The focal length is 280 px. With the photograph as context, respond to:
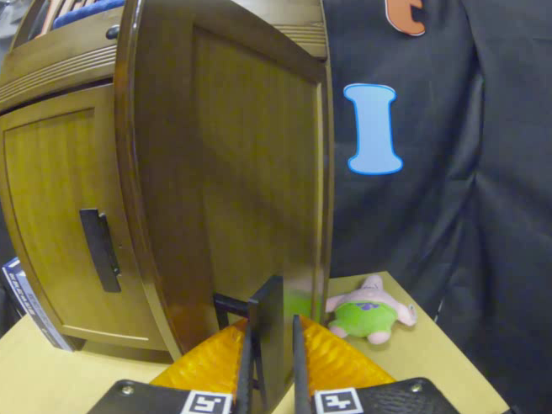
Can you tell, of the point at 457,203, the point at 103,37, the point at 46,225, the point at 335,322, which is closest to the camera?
the point at 103,37

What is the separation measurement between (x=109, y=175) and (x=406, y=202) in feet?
2.74

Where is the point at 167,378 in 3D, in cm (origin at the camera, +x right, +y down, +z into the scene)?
(-4.0, 7.3, 7.7)

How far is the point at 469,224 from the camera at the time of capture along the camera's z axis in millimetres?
839

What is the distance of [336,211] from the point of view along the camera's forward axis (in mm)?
829

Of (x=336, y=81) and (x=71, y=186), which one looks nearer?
(x=71, y=186)

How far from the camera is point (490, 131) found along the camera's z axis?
0.70m

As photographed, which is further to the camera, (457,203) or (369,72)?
(457,203)

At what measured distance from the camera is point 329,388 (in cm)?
7.4

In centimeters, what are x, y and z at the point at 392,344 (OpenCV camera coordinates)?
(25.8, 34.3, 48.8)

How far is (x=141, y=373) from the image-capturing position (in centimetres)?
41.4

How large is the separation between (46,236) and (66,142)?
17.8 cm

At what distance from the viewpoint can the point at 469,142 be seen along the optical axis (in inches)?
30.07

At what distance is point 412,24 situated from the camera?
26.35 inches

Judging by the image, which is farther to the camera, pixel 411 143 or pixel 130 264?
pixel 411 143

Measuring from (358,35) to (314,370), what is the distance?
3.138 ft

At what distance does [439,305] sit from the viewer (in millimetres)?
977

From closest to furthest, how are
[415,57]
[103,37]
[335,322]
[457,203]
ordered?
[103,37] → [335,322] → [415,57] → [457,203]

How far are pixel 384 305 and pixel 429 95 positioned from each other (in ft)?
2.44

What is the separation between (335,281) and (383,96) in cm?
67.0

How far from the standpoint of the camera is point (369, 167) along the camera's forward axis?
2.580 ft

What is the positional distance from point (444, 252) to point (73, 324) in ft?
3.90

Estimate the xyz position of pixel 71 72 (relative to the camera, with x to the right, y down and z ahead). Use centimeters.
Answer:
(-28.2, -21.3, 25.2)
